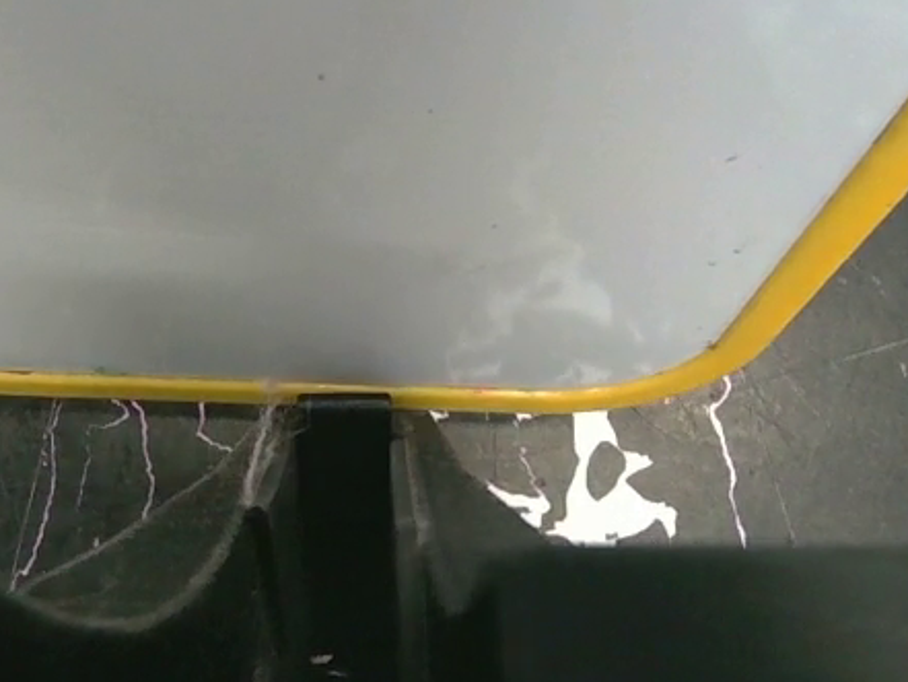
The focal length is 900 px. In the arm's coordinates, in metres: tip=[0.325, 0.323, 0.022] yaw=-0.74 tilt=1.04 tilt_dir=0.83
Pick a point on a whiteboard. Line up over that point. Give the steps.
Whiteboard: pixel (375, 101)
Going straight down, the gripper lands at: (345, 424)
Error right in the picture ≈ 0.006 m
Error up in the picture ≈ 0.026 m
Picture right, in the arm's axes = (cos(yaw), sin(yaw)) = (cos(-0.74), sin(-0.74)) = (0.738, -0.674)
Picture up, in the arm's axes = (-sin(yaw), cos(yaw)) = (0.674, 0.738)
Move = error right × picture right + error up × picture up = 0.006 × (0.738, -0.674) + 0.026 × (0.674, 0.738) = (0.022, 0.015) m
Target = tip + move = (0.325, 0.323) + (0.022, 0.015) = (0.347, 0.338) m
Distance to move = √(0.022² + 0.015²) = 0.027 m
Already lined up (within 0.02 m)? 0.027 ≥ 0.02, so no
